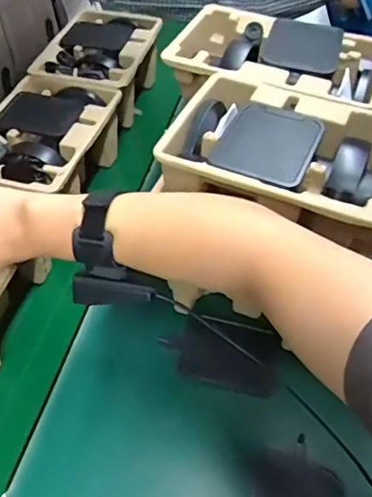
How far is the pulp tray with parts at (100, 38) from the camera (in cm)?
82.9
